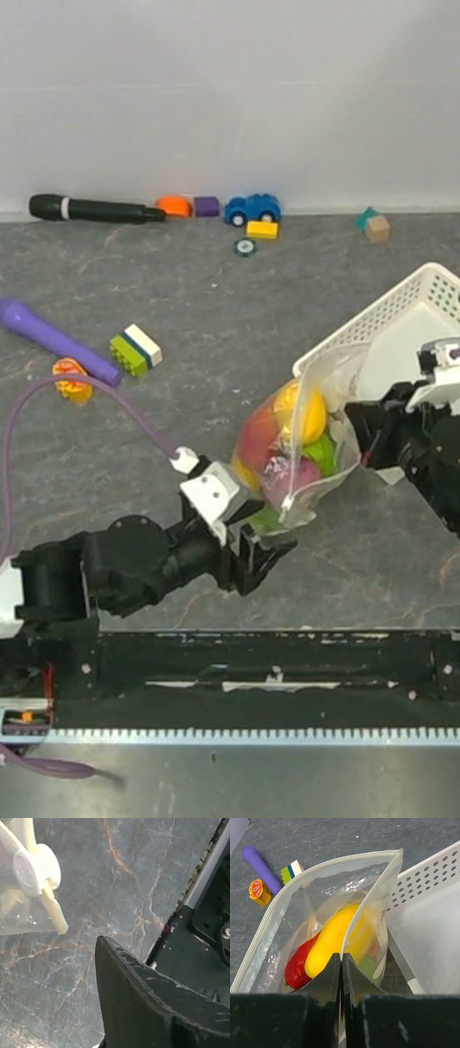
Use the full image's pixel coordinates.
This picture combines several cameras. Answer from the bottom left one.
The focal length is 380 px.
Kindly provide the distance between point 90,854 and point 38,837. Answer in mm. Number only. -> 58
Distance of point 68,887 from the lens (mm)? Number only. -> 369
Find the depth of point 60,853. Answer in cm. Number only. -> 38.2
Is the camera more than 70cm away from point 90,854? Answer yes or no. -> No
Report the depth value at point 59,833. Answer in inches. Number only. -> 15.4
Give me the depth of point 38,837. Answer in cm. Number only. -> 38.0
